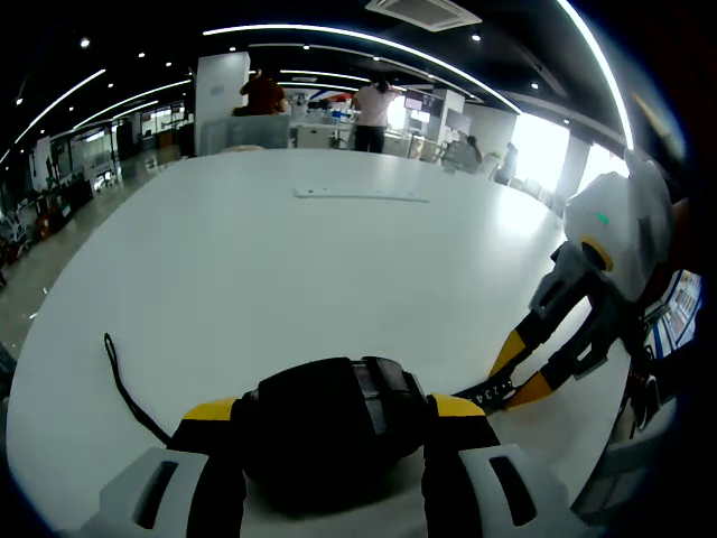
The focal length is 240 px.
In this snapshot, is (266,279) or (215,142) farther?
(215,142)

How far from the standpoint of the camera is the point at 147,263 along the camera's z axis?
0.22 m

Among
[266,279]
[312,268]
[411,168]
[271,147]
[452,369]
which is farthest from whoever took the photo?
[271,147]

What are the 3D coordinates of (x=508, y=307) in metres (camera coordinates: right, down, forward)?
(0.205, 0.029, 0.248)

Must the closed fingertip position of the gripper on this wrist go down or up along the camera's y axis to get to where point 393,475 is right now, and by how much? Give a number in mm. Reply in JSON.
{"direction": "down", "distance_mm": 59}

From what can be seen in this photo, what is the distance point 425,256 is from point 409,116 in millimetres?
3791

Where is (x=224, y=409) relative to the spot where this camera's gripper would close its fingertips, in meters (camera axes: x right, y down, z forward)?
(-0.054, -0.006, -0.035)

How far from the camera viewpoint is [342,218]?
36.1cm

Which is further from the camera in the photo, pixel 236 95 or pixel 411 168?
pixel 236 95

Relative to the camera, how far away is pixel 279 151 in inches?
30.56

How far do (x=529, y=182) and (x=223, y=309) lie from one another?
528.9 cm

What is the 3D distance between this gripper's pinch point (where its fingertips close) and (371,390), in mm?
42

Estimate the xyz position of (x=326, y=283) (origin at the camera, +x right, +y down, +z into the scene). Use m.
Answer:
(-0.019, -0.001, 0.238)

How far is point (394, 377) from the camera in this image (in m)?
0.09

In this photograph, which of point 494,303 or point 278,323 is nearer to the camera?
point 278,323

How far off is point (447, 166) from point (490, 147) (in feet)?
16.53

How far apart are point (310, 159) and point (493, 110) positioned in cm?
599.3

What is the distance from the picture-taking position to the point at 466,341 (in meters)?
0.20

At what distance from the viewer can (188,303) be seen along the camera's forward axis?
19.0cm

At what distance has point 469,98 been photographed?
4089 mm

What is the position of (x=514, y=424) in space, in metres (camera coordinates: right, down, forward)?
(0.141, 0.116, 0.134)

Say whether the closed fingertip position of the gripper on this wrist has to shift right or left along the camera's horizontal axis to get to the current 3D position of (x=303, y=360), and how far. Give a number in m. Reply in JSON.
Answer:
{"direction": "left", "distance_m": 0.035}

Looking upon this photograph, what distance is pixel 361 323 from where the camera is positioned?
0.20 metres

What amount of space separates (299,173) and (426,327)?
50.0 centimetres

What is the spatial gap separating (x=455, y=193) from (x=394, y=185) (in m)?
0.23

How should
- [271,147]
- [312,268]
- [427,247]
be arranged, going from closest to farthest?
[312,268] → [427,247] → [271,147]

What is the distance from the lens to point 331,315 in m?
0.21
